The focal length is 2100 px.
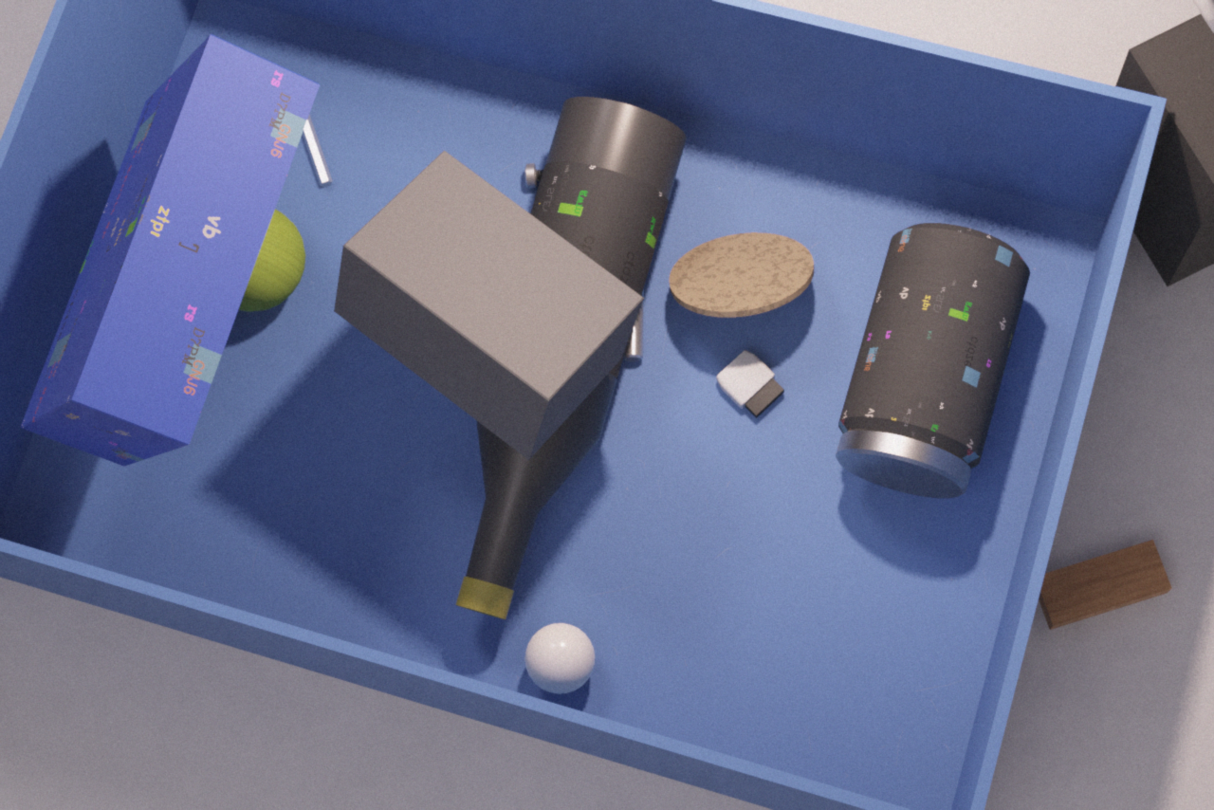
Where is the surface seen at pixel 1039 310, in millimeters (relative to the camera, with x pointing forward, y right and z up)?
(1249, 257, 56)

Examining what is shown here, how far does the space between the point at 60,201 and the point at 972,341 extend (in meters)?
0.534

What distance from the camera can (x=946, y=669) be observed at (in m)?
1.197

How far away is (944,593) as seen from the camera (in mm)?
1209

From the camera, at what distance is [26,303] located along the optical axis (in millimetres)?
1221

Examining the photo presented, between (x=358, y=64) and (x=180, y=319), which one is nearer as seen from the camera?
(x=180, y=319)

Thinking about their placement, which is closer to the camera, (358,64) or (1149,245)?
(1149,245)

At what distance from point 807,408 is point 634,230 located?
5.93 inches

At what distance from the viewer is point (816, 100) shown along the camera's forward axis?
4.011 feet

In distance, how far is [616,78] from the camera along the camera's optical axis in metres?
1.281

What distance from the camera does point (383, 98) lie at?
1.320 metres

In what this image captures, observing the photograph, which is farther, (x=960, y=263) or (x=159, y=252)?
(x=960, y=263)

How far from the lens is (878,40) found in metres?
1.123

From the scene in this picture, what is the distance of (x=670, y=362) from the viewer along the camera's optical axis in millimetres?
1259

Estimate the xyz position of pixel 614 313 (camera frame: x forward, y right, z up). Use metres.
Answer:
(1.121, 0.004, 0.049)

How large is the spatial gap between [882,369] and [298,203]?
386 mm

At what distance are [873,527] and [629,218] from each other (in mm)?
229
